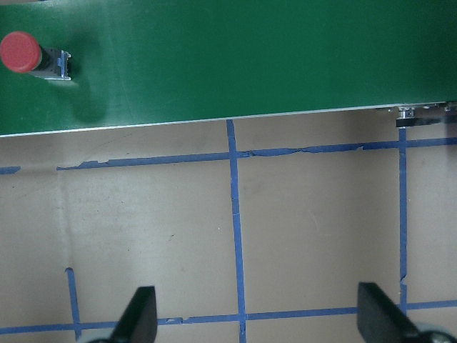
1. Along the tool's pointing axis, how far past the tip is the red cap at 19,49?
163 mm
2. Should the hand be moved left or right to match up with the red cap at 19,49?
left
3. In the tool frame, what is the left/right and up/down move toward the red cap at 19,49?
left 210 mm, up 158 mm
